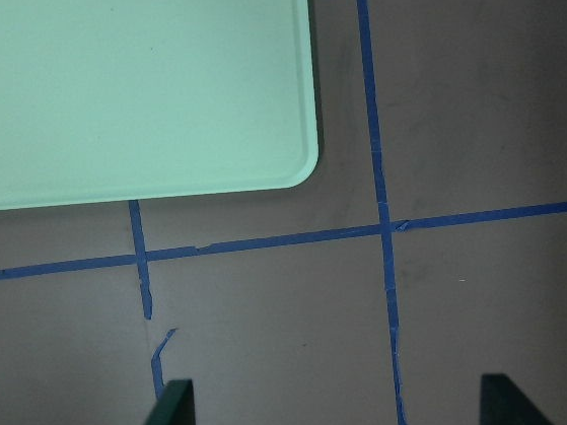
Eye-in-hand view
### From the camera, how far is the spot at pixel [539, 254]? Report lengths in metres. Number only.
0.472

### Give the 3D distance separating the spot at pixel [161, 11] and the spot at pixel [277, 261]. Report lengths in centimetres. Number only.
26.3

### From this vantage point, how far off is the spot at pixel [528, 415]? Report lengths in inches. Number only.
4.6

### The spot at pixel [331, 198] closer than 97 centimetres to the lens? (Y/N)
Y

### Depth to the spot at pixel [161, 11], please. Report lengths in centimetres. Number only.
45.0

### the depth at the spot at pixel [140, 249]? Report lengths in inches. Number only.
18.6

